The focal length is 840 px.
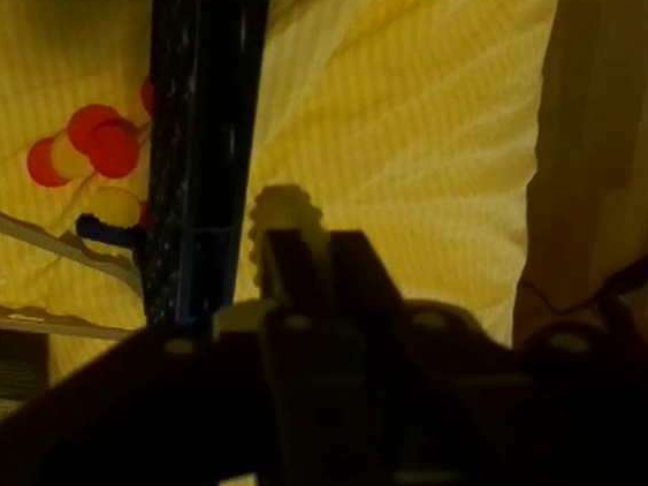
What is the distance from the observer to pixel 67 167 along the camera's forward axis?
48.0 cm

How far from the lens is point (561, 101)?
1619mm

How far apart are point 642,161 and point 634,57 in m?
0.259

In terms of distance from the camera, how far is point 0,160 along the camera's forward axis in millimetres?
468

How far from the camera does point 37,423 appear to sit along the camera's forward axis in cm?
10.1

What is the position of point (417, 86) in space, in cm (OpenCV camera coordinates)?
(5.1, -8.9, 49.2)

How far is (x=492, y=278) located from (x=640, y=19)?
3.510ft

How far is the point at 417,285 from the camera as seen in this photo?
61.4 centimetres

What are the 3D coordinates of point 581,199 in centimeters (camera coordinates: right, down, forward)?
(50.3, -9.0, 180.9)

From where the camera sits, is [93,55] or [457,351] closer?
[457,351]

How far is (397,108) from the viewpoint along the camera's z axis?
19.47 inches

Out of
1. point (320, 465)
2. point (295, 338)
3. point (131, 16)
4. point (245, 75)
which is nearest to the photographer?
point (320, 465)

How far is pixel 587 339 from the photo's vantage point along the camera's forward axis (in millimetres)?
131

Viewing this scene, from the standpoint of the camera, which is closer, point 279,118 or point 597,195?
point 279,118

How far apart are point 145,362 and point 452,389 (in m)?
0.040

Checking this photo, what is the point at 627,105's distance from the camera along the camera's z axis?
1.677m

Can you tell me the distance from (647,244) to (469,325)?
1941 millimetres

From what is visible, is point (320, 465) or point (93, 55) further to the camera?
point (93, 55)

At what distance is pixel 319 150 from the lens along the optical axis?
1.630ft

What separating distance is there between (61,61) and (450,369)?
37.5cm

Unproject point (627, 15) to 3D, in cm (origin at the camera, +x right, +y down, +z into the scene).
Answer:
(50.8, -39.2, 153.7)

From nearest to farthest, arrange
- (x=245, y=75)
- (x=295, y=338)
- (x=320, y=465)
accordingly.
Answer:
(x=320, y=465) → (x=295, y=338) → (x=245, y=75)

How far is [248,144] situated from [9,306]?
1.211ft
